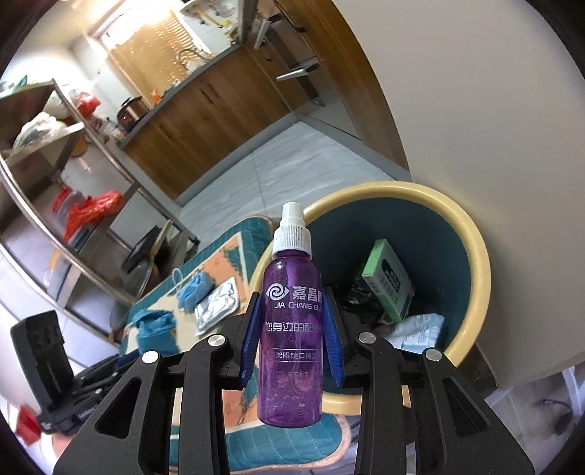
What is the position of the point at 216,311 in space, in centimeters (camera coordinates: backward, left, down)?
(-30.7, 11.3, 10.2)

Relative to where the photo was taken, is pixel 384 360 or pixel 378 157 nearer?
pixel 384 360

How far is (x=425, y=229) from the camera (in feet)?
0.774

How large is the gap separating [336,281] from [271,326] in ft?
0.847

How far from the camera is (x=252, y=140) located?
154.1 centimetres

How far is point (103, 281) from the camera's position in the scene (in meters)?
0.458

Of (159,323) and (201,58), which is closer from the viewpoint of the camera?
(159,323)

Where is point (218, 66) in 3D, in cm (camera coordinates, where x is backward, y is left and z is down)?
(-113.7, 51.2, -120.7)

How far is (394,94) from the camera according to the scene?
0.557 feet

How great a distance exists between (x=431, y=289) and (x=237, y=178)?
4.273 ft

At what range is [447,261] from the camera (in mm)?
217

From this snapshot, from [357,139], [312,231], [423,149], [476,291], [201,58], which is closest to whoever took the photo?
[476,291]

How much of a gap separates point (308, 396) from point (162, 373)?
0.198 feet

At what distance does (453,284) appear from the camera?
8.60 inches

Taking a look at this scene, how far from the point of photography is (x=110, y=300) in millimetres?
752

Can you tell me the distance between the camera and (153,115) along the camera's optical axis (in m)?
1.215

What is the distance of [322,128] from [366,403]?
119.7 centimetres

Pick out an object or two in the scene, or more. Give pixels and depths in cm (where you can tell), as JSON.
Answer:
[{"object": "green box", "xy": [389, 279], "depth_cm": 30.0}, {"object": "purple spray bottle", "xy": [292, 329], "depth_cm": 9.5}, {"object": "metal shelf rack", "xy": [54, 182]}]
